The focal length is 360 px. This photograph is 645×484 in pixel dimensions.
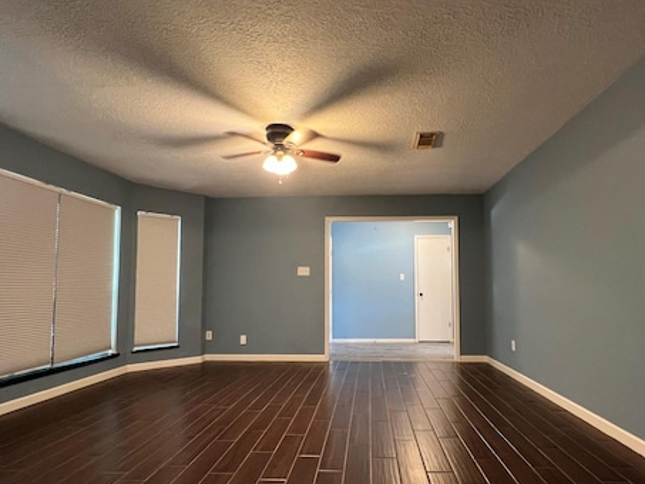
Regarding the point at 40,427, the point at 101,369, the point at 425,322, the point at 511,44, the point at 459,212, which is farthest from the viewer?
the point at 425,322

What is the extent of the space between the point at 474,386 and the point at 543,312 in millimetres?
1011

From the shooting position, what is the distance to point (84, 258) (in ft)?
13.0

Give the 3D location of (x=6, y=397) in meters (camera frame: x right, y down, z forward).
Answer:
(-2.50, 1.26, 3.03)

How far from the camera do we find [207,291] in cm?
529

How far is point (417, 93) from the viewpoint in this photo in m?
2.44

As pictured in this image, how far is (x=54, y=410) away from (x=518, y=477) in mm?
3464

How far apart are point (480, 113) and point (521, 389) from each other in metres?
2.59

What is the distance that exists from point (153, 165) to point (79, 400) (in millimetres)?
2384

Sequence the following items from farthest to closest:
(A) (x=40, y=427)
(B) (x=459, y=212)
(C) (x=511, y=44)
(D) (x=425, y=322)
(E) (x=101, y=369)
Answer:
(D) (x=425, y=322) → (B) (x=459, y=212) → (E) (x=101, y=369) → (A) (x=40, y=427) → (C) (x=511, y=44)

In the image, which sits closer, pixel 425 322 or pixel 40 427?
pixel 40 427

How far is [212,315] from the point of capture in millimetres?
5240

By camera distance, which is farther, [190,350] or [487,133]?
[190,350]

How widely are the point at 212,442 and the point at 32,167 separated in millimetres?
2865

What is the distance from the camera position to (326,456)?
6.60ft

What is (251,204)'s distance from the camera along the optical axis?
17.6ft

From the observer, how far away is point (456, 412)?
2.69 m

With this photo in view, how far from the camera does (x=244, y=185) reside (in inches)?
188

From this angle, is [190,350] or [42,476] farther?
[190,350]

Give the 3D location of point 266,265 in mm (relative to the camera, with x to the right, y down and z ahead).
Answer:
(-761, 362, 5247)

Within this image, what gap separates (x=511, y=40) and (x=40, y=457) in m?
3.52

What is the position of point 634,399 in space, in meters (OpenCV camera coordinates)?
(1.86, 0.94, 1.92)

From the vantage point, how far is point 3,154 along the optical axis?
10.4 ft
